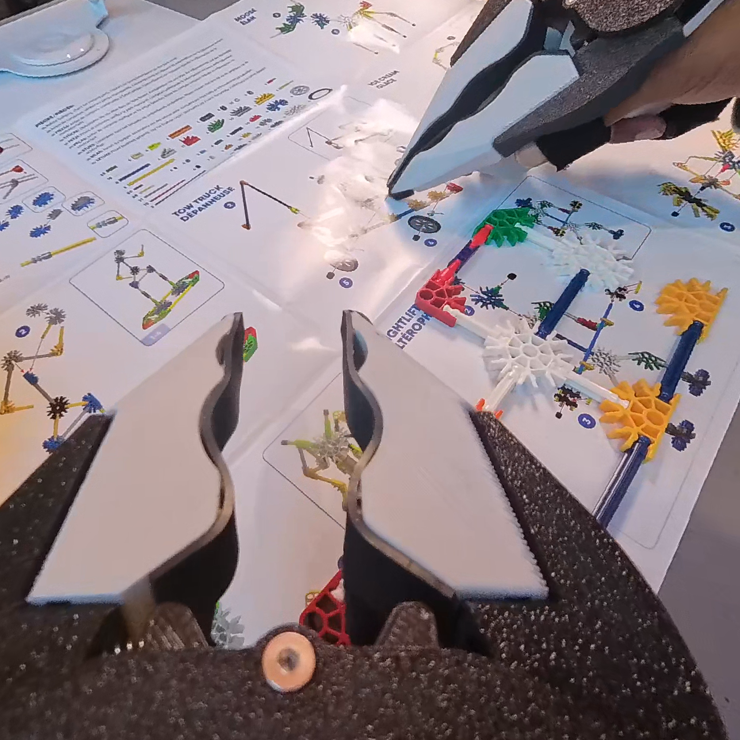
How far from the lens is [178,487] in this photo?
0.074 meters

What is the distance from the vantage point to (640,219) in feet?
0.947

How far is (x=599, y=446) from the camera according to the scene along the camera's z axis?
206 millimetres

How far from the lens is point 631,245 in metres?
0.277

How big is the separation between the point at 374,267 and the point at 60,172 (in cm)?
20.8

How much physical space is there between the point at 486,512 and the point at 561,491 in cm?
1.5

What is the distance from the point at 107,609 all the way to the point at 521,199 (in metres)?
0.294

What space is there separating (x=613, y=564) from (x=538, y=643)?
0.019m

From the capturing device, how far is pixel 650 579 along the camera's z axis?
179 millimetres

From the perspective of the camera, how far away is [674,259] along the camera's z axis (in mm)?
273

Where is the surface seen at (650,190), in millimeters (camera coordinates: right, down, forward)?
(162, -107, 303)

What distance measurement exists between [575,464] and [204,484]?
0.546ft

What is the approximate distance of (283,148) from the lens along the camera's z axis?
29.8 cm

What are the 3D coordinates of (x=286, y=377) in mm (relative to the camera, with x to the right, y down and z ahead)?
(-39, 3, 206)

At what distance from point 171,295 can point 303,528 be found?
13.3 centimetres

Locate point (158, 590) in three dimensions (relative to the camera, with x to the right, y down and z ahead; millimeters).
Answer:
(-29, 30, 60)

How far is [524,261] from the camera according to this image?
26.2 centimetres

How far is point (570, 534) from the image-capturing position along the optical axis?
0.077 meters
